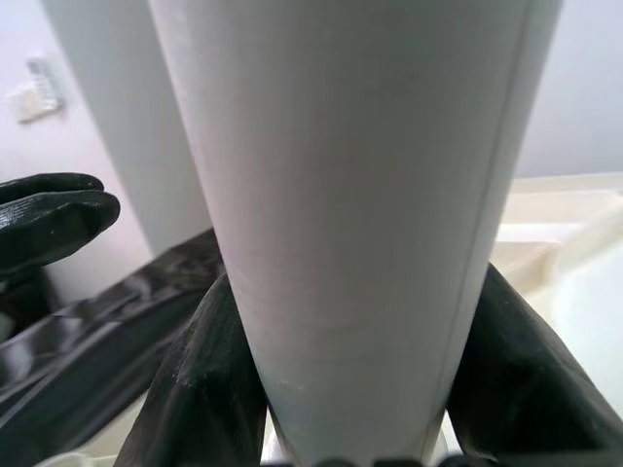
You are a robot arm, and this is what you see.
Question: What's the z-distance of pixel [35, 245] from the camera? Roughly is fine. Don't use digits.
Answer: One hundred seventy-three millimetres

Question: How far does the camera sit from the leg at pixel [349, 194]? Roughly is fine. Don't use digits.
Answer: Fifty-one millimetres

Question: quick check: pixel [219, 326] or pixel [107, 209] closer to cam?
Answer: Pixel [219, 326]

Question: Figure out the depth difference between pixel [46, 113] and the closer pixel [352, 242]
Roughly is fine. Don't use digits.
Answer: Eight hundred twenty-nine millimetres

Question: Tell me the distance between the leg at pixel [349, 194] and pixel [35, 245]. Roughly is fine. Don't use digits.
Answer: One hundred seventy-seven millimetres

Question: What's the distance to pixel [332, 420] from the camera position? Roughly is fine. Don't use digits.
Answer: Sixty-two millimetres

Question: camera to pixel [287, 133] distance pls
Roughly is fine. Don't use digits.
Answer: Forty-eight millimetres

